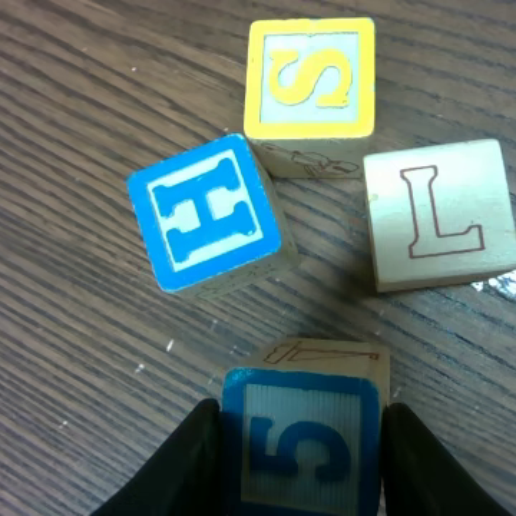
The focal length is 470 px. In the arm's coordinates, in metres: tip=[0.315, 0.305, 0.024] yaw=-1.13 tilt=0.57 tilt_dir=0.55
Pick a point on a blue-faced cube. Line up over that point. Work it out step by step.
Blue-faced cube: at (307, 393)
Where the gripper would land: (315, 426)
Error right in the picture ≈ 0.000 m
Error up in the picture ≈ 0.009 m
Picture right, in the arm's axes = (cos(yaw), sin(yaw)) = (cos(-1.13), sin(-1.13)) = (0.427, -0.904)
Picture up, in the arm's axes = (-sin(yaw), cos(yaw)) = (0.904, 0.427)
Move = error right * picture right + error up * picture up = 0.000 * (0.427, -0.904) + 0.009 * (0.904, 0.427) = (0.008, 0.004) m
Target = tip + move = (0.315, 0.305) + (0.008, 0.004) = (0.323, 0.309) m
Length of the move = sqrt(0.008^2 + 0.004^2) = 0.009 m
Lined up already (within 0.02 m)? 0.009 < 0.02, so yes
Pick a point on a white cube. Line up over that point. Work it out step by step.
White cube: at (437, 188)
Where the gripper would land: (315, 426)
Error right in the picture ≈ 0.026 m
Error up in the picture ≈ 0.050 m
Picture right, in the arm's axes = (cos(yaw), sin(yaw)) = (cos(-1.13), sin(-1.13)) = (0.427, -0.904)
Picture up, in the arm's axes = (-sin(yaw), cos(yaw)) = (0.904, 0.427)
Move = error right * picture right + error up * picture up = 0.026 * (0.427, -0.904) + 0.050 * (0.904, 0.427) = (0.056, -0.002) m
Target = tip + move = (0.315, 0.305) + (0.056, -0.002) = (0.371, 0.303) m
Length of the move = sqrt(0.056^2 + (-0.002)^2) = 0.056 m
Lined up already (within 0.02 m)? 0.056 >= 0.02, so no
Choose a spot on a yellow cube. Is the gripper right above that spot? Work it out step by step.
Yellow cube: at (310, 95)
Where the gripper would land: (315, 426)
Error right in the picture ≈ -0.002 m
Error up in the picture ≈ 0.073 m
Picture right, in the arm's axes = (cos(yaw), sin(yaw)) = (cos(-1.13), sin(-1.13)) = (0.427, -0.904)
Picture up, in the arm's axes = (-sin(yaw), cos(yaw)) = (0.904, 0.427)
Move = error right * picture right + error up * picture up = -0.002 * (0.427, -0.904) + 0.073 * (0.904, 0.427) = (0.065, 0.033) m
Target = tip + move = (0.315, 0.305) + (0.065, 0.033) = (0.380, 0.338) m
Length of the move = sqrt(0.065^2 + 0.033^2) = 0.073 m
Lined up (within 0.02 m)? 0.073 >= 0.02, so no
